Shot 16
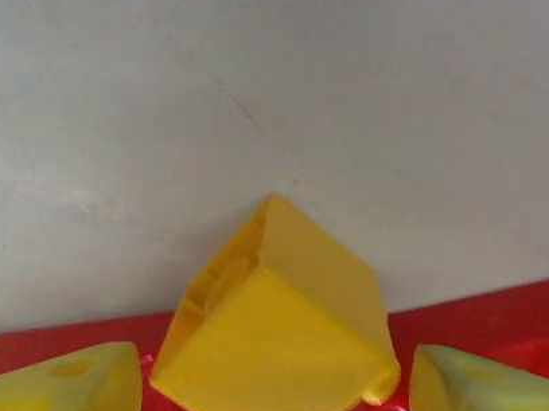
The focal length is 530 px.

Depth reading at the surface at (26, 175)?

~11.2cm.

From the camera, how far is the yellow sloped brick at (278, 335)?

~8.6cm.

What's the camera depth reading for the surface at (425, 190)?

~10.8cm.

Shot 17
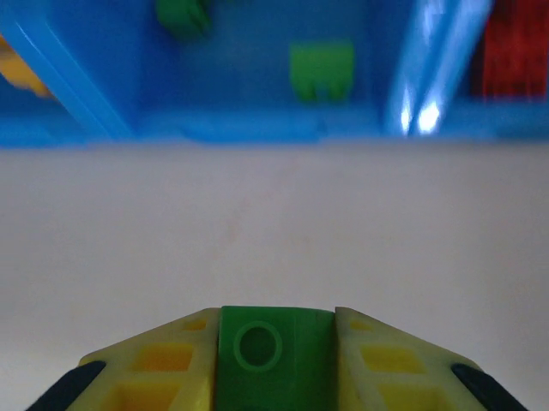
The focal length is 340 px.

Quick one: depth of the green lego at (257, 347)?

~6.9cm.

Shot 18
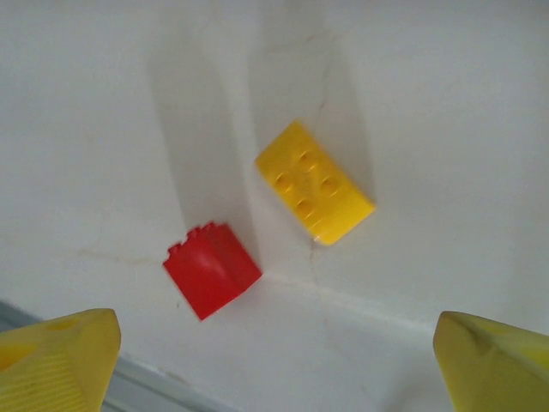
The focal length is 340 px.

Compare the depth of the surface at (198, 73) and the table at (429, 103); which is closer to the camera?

The table at (429, 103).

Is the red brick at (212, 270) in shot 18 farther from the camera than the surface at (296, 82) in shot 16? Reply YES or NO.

YES.

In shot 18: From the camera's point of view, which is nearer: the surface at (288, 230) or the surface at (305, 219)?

The surface at (305, 219).

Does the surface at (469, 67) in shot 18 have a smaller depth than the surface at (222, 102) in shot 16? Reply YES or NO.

NO.

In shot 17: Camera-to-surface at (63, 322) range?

~26.0cm.

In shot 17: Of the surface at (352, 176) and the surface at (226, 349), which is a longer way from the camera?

The surface at (352, 176).

